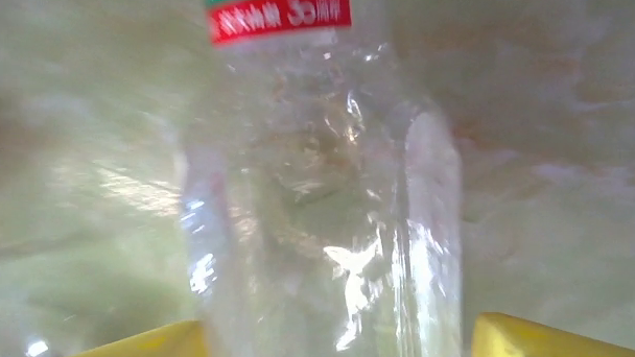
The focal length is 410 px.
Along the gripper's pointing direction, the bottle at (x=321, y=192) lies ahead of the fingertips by 0.056 m.
